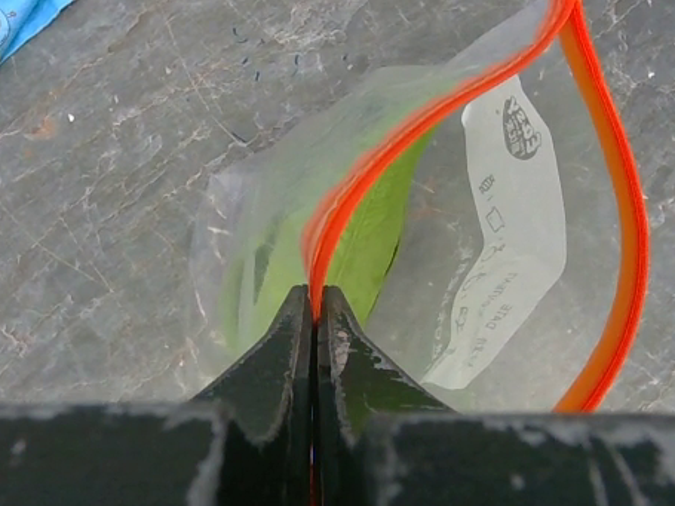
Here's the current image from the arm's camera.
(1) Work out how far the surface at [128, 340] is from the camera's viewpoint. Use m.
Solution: 0.367 m
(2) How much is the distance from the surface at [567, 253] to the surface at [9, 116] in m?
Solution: 0.375 m
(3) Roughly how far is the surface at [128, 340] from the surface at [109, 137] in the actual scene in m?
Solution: 0.133 m
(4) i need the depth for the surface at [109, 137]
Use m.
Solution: 0.375 m
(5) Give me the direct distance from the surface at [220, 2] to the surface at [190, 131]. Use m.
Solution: 0.090 m
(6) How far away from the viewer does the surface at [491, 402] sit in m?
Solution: 0.354 m
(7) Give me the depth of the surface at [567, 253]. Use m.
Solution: 0.357 m
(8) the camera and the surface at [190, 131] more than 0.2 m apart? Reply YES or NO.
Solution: YES
